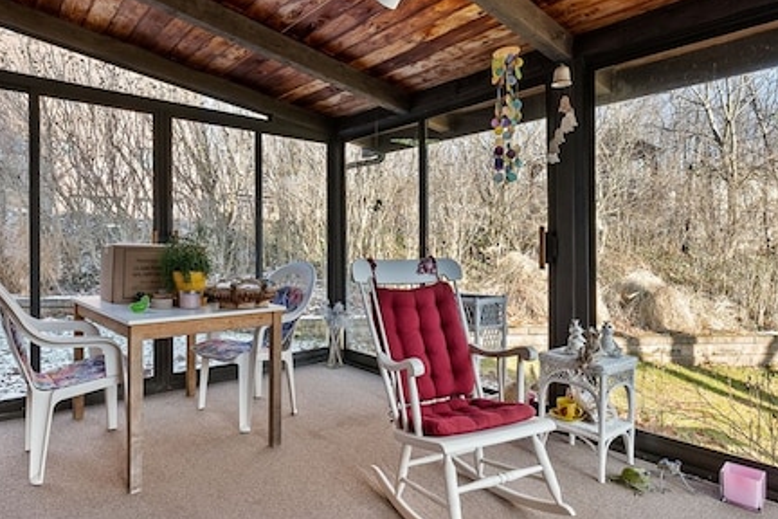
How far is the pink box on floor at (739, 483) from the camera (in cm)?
232.4
